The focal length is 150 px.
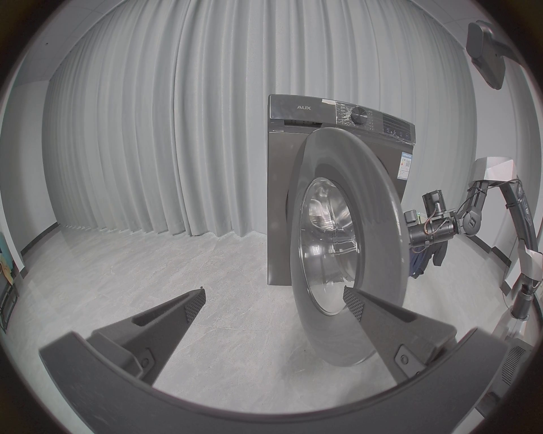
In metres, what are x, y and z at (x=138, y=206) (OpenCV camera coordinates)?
(-1.191, -0.094, 1.043)

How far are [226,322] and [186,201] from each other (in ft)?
2.817

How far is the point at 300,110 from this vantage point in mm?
386

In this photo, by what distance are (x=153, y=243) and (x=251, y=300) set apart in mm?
983

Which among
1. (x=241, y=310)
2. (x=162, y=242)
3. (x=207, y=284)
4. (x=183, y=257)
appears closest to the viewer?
(x=241, y=310)

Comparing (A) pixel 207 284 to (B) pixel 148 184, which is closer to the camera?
(A) pixel 207 284

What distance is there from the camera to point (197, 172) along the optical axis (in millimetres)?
996

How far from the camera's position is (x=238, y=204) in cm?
105.7

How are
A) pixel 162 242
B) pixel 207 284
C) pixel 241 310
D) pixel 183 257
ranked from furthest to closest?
1. pixel 162 242
2. pixel 183 257
3. pixel 207 284
4. pixel 241 310

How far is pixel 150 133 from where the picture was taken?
2.607ft

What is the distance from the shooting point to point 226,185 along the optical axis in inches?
41.17

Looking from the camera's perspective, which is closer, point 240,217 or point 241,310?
point 241,310

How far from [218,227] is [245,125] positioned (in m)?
0.785

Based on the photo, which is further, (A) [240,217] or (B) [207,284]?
(A) [240,217]

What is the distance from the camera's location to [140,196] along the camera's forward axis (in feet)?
3.353

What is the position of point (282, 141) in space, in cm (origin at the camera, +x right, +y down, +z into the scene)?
(3.7, -24.1, 43.7)

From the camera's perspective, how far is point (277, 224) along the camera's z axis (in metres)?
0.568

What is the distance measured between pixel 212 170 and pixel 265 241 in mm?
657

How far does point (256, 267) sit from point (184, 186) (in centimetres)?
75.8

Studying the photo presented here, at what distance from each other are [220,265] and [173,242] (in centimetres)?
52.7

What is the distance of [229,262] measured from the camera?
909 mm

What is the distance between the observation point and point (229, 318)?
1.878ft

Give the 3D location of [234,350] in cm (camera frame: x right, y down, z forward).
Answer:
(-14.1, 52.1, 43.9)
